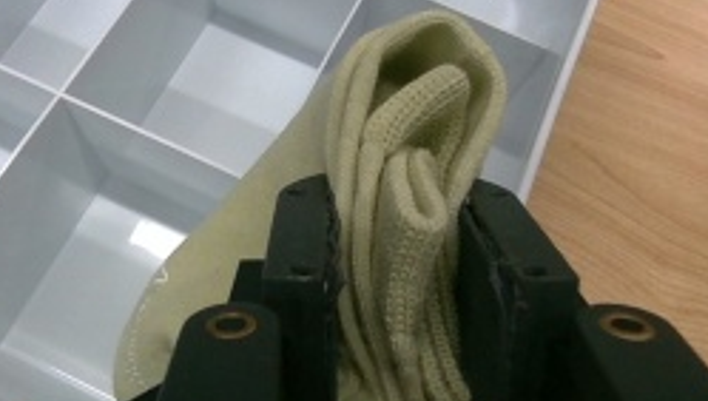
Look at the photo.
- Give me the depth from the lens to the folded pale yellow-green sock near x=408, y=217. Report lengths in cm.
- approx. 8.7 cm
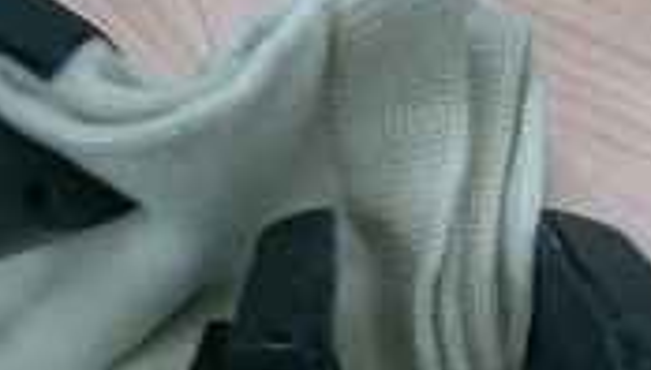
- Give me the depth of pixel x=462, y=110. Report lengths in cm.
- approx. 8.6 cm
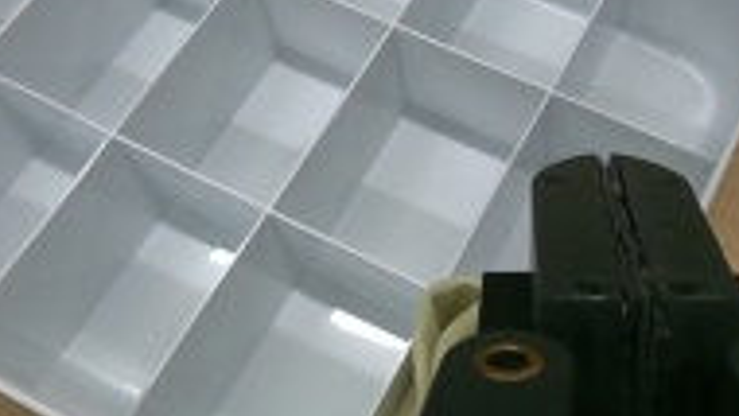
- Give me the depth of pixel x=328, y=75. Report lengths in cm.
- approx. 35.5 cm
